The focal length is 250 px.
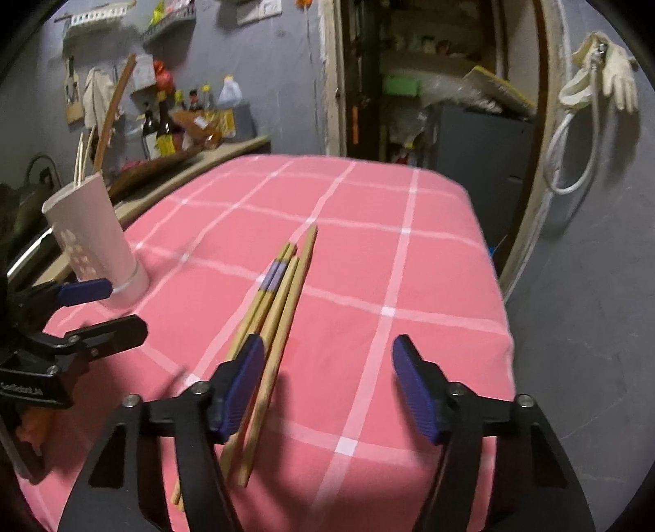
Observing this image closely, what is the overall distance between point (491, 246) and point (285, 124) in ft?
3.658

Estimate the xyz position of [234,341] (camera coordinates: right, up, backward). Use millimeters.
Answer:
(-63, -47, -162)

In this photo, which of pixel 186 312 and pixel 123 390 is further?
pixel 186 312

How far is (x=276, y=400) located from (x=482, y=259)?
22.1 cm

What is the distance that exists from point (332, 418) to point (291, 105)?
33.51 inches

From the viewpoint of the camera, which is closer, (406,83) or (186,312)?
(186,312)

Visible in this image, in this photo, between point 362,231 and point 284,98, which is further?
point 284,98

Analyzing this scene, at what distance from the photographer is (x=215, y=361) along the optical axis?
0.507ft

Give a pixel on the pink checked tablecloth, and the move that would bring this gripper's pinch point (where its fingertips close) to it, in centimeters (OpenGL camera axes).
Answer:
(369, 246), offset (4.1, 6.3, -10.9)

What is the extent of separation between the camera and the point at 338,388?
13.8cm

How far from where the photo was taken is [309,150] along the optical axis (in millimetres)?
778

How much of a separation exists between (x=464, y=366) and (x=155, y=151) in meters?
1.070

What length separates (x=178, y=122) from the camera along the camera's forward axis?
2.026 ft

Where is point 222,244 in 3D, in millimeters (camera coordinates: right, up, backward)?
(-111, 31, -255)

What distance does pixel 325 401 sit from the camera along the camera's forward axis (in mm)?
132

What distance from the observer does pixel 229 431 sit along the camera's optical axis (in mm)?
65

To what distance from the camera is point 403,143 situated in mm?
1699

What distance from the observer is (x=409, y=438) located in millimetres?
109
